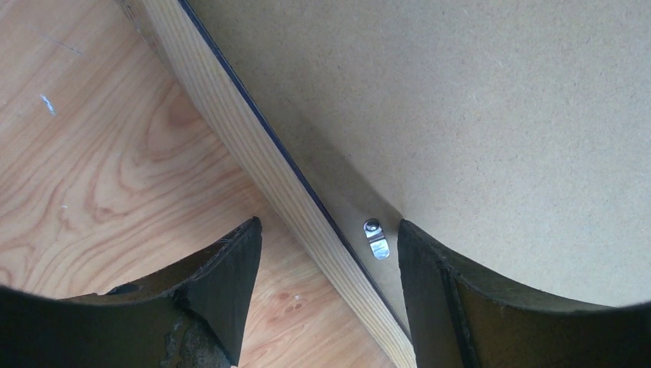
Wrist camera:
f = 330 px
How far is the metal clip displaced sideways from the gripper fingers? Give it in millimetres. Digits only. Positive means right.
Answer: +22
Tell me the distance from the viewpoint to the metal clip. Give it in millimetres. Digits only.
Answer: 162
